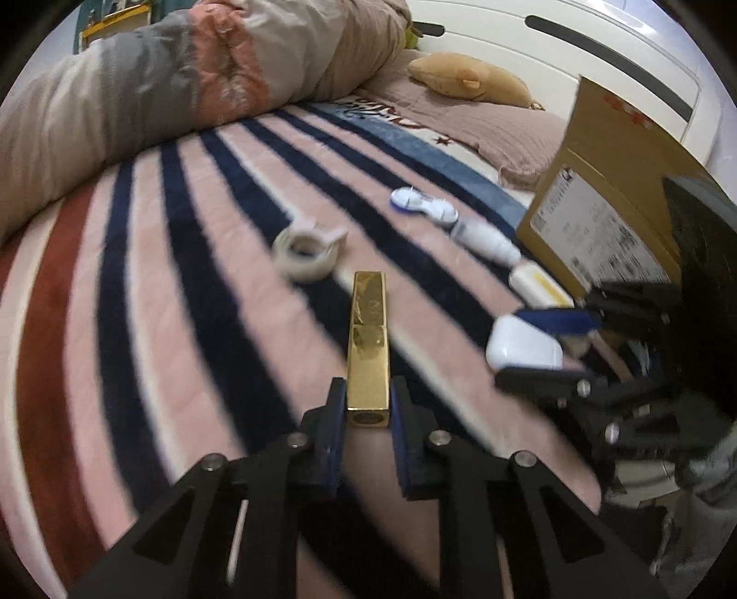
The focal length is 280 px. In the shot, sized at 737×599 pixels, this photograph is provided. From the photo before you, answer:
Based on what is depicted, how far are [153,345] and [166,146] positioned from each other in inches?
14.35

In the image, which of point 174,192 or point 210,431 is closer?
point 210,431

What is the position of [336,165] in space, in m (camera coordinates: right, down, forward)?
(-0.033, -0.159, 0.277)

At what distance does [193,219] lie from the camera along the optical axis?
0.195 metres

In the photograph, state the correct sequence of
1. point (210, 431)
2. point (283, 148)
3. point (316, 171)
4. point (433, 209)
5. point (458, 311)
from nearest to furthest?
point (210, 431) < point (458, 311) < point (433, 209) < point (316, 171) < point (283, 148)

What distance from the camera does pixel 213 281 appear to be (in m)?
0.160

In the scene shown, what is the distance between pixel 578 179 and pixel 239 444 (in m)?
0.284

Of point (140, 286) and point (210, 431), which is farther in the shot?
point (140, 286)

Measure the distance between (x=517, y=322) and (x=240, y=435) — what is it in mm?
162

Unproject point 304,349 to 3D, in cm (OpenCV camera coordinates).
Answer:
(-3.2, 1.9, 14.4)

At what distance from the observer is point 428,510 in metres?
0.102

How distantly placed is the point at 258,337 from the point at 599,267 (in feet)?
0.853

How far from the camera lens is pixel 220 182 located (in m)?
0.235

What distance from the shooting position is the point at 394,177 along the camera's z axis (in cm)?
27.7

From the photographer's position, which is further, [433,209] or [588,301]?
[433,209]

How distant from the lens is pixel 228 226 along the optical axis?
0.194 metres

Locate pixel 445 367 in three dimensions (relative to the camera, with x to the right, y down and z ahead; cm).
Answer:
(4.3, 3.0, 15.0)

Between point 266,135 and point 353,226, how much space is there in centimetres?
24.9

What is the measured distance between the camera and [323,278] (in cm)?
17.5

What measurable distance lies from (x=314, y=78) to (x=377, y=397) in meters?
0.543

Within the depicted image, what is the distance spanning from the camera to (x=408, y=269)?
0.192m

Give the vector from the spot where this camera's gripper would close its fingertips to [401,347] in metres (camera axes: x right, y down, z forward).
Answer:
(0.019, -0.016, 0.023)

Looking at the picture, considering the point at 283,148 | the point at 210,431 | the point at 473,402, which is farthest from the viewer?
the point at 283,148

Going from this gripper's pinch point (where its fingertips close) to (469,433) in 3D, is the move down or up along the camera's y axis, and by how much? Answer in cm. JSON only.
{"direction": "down", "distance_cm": 2.7}

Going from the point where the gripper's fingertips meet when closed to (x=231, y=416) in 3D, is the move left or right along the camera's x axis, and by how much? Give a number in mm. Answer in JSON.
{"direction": "left", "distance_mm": 63}

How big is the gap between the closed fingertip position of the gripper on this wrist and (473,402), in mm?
59

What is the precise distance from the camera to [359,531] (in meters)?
0.094
